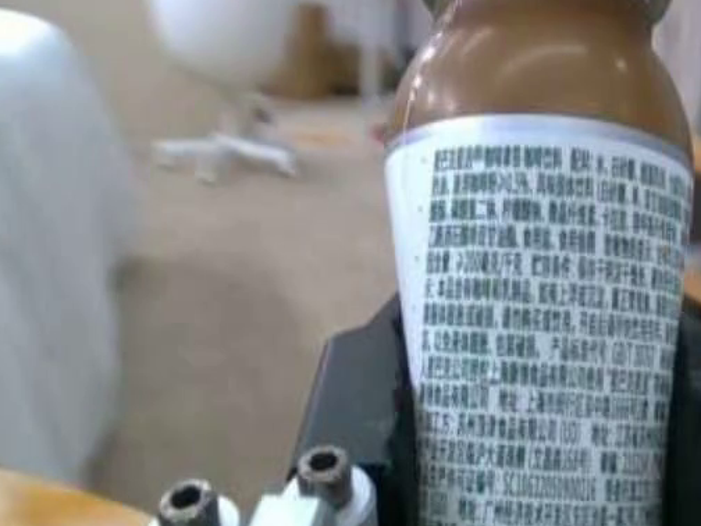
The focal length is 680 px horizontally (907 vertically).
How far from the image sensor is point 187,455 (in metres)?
1.239

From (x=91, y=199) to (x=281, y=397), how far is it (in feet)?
1.772

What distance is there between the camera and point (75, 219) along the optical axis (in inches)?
52.96

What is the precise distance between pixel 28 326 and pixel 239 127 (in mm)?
2806

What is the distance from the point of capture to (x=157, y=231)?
7.976 feet

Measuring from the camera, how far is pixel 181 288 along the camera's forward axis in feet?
6.423

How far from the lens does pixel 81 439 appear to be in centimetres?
109.8

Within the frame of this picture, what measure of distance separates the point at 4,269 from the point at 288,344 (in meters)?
0.865

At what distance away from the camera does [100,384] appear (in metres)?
1.274

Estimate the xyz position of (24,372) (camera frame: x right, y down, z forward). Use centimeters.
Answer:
(-32.5, 8.5, 74.5)

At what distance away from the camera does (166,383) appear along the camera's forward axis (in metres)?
1.481

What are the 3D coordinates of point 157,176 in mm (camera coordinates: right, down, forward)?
(-829, -281, 3213)

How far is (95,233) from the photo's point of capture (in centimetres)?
161.2

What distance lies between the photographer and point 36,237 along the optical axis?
1.032 metres

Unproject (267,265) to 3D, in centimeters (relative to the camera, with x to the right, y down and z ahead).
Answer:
(-24.3, 0.8, 216.6)
